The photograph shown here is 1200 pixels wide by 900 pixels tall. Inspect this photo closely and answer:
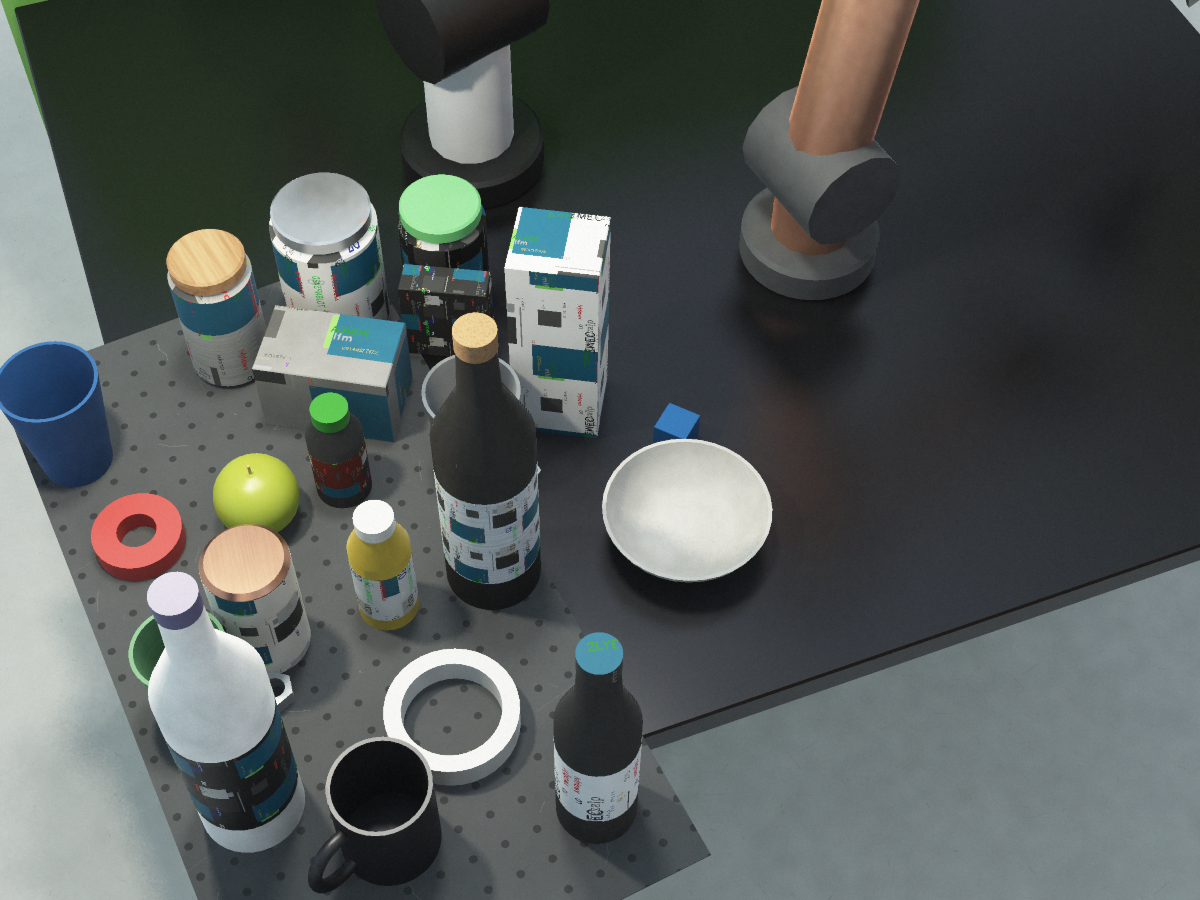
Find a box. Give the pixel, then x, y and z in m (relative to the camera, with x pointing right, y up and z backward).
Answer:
[559,317], at (-0.031, 0.103, -1.316)

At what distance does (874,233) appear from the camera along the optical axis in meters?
1.53

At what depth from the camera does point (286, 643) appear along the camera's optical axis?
1.27 m

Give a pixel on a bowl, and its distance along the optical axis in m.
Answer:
(687,510), 1.393 m

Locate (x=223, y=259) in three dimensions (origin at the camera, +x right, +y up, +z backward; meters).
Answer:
(-0.305, 0.154, -1.372)

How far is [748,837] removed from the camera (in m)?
1.93

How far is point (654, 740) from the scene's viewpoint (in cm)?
129.0

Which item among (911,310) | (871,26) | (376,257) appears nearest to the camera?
(871,26)

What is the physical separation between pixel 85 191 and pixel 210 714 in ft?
2.37

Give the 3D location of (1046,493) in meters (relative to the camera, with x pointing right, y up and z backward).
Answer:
(0.372, -0.036, -1.411)

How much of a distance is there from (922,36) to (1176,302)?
405 millimetres

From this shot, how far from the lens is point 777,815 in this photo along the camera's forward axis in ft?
6.38

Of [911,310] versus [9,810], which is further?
[9,810]

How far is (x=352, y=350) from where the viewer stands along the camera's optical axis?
1.39 m

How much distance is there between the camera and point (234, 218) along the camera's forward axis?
1.58 metres

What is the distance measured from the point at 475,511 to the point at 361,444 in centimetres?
16.6

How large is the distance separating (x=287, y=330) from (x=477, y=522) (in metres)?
0.28

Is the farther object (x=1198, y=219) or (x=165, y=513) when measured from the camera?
(x=1198, y=219)

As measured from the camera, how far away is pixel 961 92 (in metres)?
1.69
